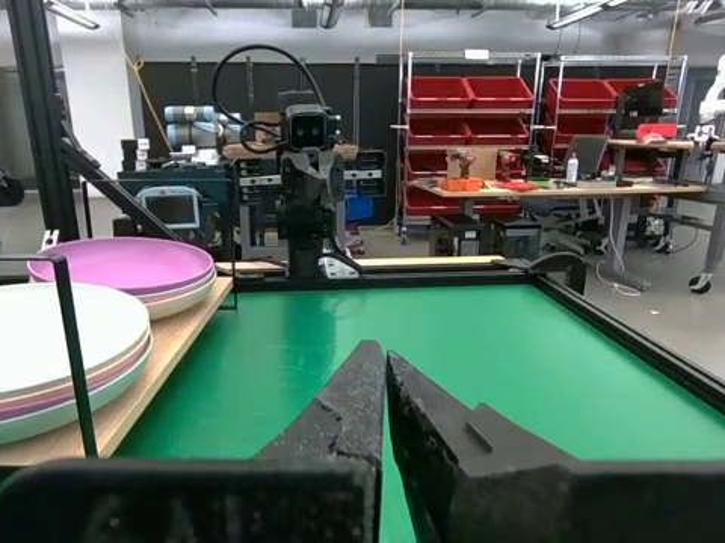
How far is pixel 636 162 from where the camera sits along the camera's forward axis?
156.68 inches

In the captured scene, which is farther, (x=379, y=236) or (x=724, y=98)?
(x=379, y=236)

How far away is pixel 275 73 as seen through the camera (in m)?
3.906

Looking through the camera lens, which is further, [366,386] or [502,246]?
[502,246]

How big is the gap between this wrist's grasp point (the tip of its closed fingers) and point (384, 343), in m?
0.466

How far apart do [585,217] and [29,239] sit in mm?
4331

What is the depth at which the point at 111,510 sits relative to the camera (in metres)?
0.035

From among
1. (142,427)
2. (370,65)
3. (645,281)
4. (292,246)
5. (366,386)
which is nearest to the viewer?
(366,386)

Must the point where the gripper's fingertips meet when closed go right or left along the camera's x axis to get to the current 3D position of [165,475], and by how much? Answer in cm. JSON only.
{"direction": "left", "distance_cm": 1.8}

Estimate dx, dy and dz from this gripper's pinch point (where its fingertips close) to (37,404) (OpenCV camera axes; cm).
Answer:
(-19.8, 6.1, 16.8)

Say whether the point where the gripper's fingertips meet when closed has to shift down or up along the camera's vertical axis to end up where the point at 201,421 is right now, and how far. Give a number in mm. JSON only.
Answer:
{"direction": "down", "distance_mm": 109}

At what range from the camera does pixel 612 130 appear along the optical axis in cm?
413.1

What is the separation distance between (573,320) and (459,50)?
4615mm

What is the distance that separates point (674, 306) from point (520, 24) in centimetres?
314.3

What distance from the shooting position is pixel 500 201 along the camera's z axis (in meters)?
3.246

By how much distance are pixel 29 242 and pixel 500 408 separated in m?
4.159

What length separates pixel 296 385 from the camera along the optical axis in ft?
1.538

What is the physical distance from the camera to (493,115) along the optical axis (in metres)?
4.278

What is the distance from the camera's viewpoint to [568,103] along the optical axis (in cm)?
431.7

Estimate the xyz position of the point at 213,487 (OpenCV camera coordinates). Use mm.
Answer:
(-11, 16, 35)

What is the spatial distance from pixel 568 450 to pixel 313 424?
371 millimetres

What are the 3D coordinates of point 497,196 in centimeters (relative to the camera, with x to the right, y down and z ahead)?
(79.5, -44.2, 295.4)

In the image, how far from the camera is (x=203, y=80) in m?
3.804

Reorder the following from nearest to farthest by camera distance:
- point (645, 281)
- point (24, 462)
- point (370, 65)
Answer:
1. point (24, 462)
2. point (645, 281)
3. point (370, 65)

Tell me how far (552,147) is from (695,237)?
52.79 inches

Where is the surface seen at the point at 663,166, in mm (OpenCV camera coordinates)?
(2338, -817, 3941)

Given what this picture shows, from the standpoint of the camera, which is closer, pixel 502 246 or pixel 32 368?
pixel 32 368
